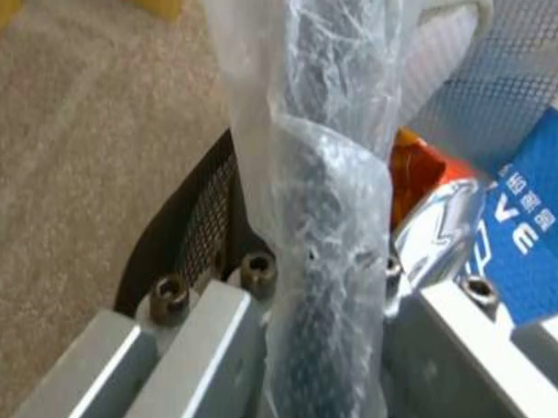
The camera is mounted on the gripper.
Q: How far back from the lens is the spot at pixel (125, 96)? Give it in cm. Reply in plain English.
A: In this image, the depth of the spot at pixel (125, 96) is roughly 49.4 centimeters.
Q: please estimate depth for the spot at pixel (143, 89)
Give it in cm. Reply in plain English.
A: From where the picture was taken, the spot at pixel (143, 89) is about 50.6 centimeters away.
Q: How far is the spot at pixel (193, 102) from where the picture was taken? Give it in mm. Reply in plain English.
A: In this image, the depth of the spot at pixel (193, 102) is roughly 517 millimeters.
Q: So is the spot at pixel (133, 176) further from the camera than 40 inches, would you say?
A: no
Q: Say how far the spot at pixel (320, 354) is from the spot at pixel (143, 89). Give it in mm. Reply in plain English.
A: A straight line from the spot at pixel (320, 354) to the spot at pixel (143, 89) would be 461 millimeters long.
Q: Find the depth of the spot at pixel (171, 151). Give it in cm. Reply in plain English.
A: The camera is separated from the spot at pixel (171, 151) by 48.0 centimeters.
